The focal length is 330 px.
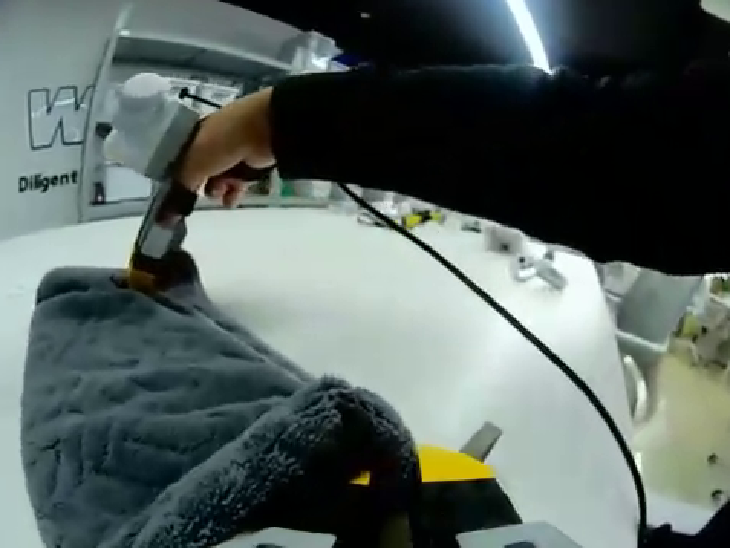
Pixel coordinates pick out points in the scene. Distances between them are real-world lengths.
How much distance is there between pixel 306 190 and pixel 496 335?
2.991 meters

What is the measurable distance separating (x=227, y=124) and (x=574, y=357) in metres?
0.379

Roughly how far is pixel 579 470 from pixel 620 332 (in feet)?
2.096

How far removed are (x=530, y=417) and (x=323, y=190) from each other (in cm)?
316.5

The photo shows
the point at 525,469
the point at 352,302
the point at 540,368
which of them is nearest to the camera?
the point at 525,469

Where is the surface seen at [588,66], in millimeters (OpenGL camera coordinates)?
(2562, 2602, -2590)

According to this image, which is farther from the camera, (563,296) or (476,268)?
(476,268)

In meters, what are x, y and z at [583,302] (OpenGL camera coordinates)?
(0.414, -0.045, -0.514)

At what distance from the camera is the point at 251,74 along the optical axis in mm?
2315

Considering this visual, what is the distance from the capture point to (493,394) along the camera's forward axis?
20.4 centimetres

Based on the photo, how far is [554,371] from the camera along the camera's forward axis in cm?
24.6

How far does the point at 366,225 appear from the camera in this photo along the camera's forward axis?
1102mm

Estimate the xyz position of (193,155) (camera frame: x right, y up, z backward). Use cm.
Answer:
(-12.8, 9.1, -20.7)

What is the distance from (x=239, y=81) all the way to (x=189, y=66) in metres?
0.601

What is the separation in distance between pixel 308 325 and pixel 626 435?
278 mm

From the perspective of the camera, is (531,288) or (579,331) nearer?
(579,331)

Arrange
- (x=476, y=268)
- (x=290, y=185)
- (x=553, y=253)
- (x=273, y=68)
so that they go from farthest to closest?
(x=290, y=185) → (x=273, y=68) → (x=553, y=253) → (x=476, y=268)

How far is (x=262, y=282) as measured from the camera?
1.238 ft

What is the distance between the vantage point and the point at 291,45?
2402 mm

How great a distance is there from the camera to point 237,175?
0.871 feet

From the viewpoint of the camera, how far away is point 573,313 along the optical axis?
439 millimetres

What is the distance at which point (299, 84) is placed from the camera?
19.1 centimetres

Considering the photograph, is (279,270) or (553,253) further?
(553,253)
